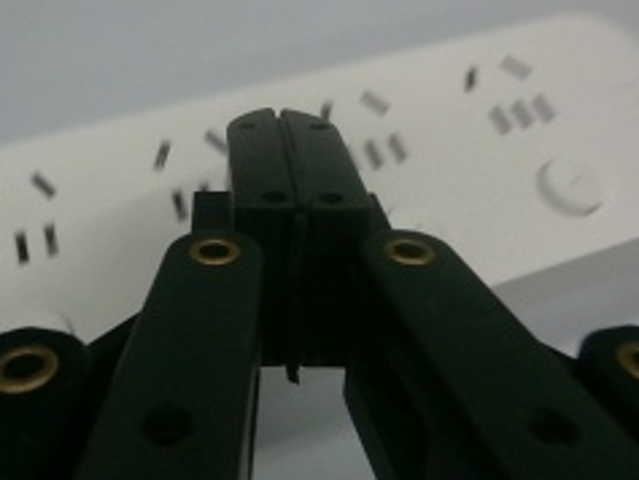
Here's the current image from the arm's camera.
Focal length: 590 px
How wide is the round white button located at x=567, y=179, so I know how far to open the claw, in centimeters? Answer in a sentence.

The round white button located at x=567, y=179 is roughly 1.5 cm across.

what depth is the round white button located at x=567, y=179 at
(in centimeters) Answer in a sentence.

The round white button located at x=567, y=179 is at a depth of 13.9 cm.

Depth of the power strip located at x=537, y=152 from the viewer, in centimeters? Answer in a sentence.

The power strip located at x=537, y=152 appears at a camera distance of 14.5 cm.

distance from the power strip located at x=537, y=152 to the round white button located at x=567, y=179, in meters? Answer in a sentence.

As the crow flies, the power strip located at x=537, y=152 to the round white button located at x=567, y=179 is 0.010 m.

